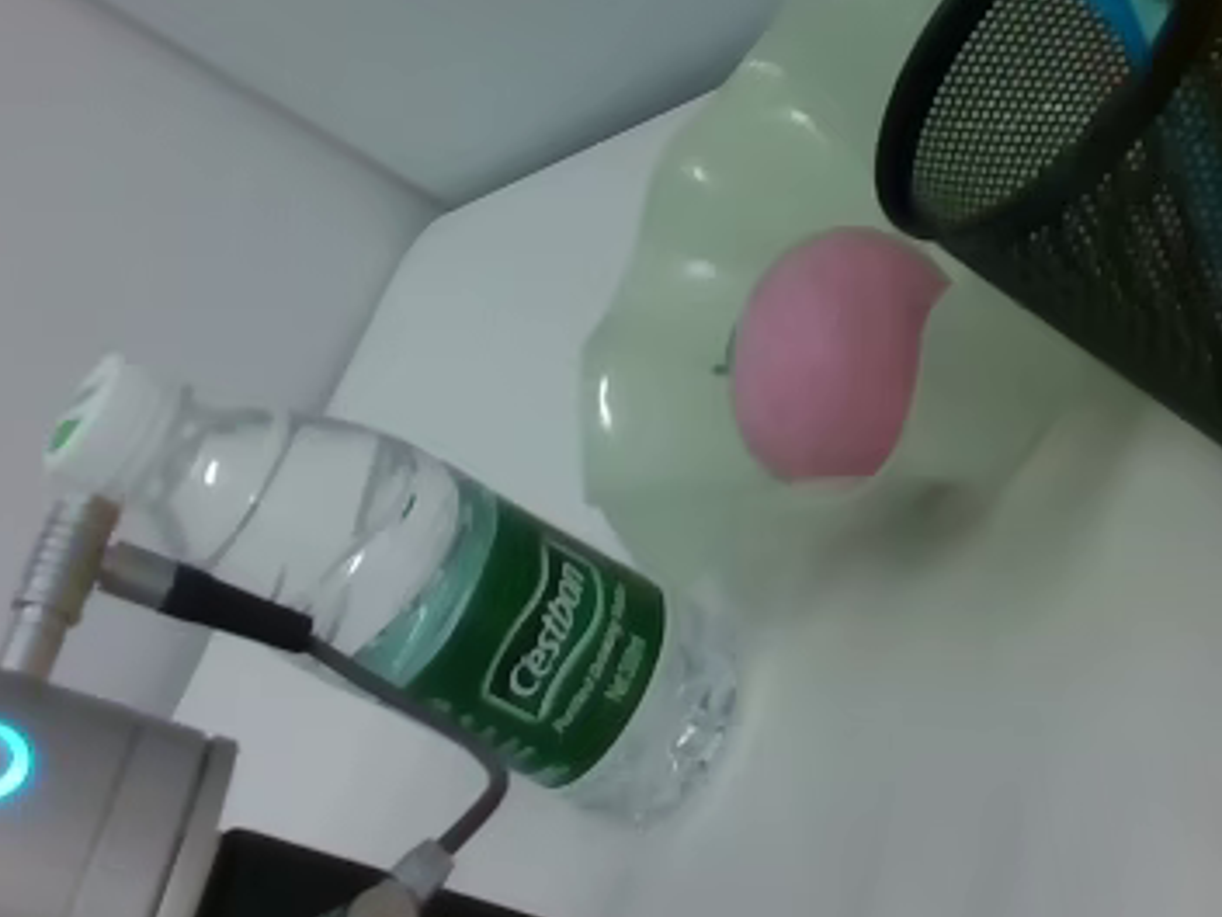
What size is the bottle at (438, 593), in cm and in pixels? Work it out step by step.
True span ≈ 17.7 cm
Edges: (82, 393), (718, 750)
Span in pixels = sqrt((718 - 82)^2 + (750 - 393)^2) = 729 px
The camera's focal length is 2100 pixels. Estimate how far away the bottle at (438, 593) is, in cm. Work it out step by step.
Distance = focal length * true span / span in pixels = 2100 * 17.7 / 729 = 51.0 cm
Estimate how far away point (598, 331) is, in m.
0.590
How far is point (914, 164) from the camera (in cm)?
40.1
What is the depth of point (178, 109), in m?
0.955
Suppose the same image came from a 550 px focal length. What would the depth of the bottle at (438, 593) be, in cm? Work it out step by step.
Distance = focal length * true span / span in pixels = 550 * 17.7 / 729 = 13.4 cm
